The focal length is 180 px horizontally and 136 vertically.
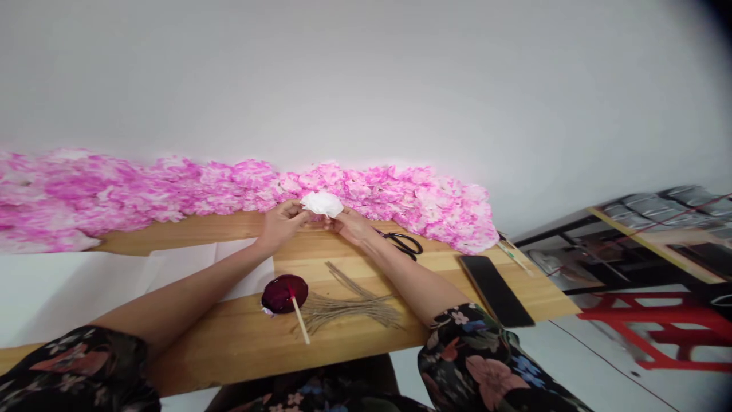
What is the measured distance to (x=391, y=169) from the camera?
39.2 cm

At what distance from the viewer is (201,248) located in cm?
28.3

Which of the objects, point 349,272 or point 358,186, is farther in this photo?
point 358,186

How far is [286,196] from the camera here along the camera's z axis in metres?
0.370

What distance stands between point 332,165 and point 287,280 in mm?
286

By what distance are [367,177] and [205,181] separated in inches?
12.24

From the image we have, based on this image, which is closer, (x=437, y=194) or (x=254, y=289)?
(x=254, y=289)

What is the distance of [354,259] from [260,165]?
308mm

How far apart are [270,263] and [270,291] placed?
2.99 inches

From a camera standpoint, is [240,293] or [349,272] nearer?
[240,293]

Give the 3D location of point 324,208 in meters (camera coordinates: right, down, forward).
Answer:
(-0.070, 0.005, 0.291)

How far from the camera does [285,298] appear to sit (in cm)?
25.7

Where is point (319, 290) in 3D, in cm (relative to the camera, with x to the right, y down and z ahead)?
(-8.1, 19.4, 30.2)

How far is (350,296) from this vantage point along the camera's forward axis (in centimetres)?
30.9

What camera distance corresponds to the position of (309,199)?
0.978 feet

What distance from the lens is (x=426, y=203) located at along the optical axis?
1.384 ft

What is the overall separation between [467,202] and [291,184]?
426mm

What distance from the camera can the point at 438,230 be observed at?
453mm

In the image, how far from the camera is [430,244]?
45.9 cm

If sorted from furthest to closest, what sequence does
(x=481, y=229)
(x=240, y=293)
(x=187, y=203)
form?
(x=481, y=229) > (x=187, y=203) > (x=240, y=293)

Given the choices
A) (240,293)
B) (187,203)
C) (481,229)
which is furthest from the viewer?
(481,229)

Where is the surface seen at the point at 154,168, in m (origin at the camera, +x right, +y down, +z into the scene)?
(-0.354, -0.083, 0.255)

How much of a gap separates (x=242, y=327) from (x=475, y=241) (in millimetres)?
492
